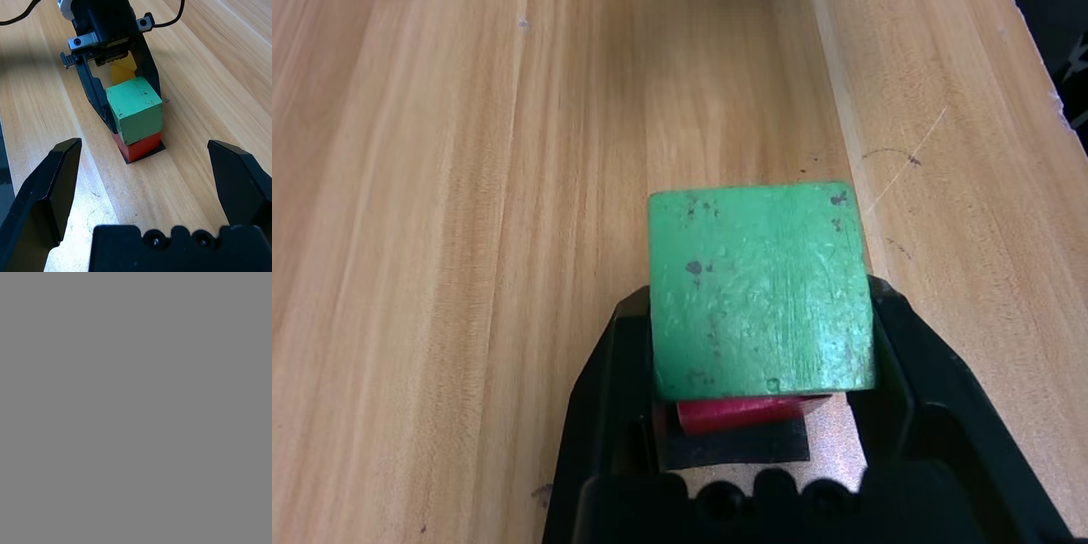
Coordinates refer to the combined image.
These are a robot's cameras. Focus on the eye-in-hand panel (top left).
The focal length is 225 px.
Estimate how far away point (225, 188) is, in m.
0.108
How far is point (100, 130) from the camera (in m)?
0.269
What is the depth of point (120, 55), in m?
0.237
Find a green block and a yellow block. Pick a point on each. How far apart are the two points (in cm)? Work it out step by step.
Green block: at (135, 110), depth ≈ 18.6 cm
Yellow block: at (123, 70), depth ≈ 27.2 cm
Offset across the image ≈ 6.0 cm
Depth offset = 27.2 - 18.6 = 8.6 cm
Straight-line distance = √(offset across the image² + depth offset²) = √(6.0² + 8.6²) = 10.5 cm
